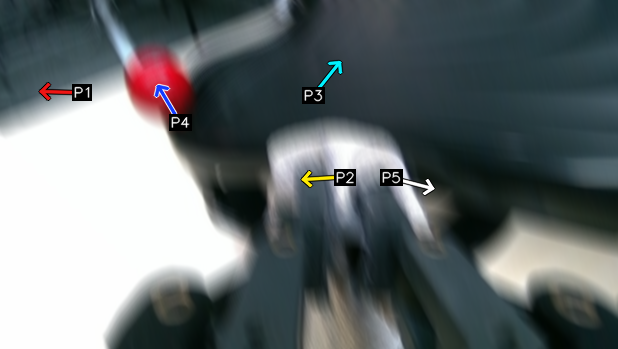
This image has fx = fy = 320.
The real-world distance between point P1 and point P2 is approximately 161.5 cm.
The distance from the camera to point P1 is 125.9 cm.
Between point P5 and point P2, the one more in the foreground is point P2.
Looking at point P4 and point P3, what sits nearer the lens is point P4.
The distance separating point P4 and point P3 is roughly 10.5 cm.
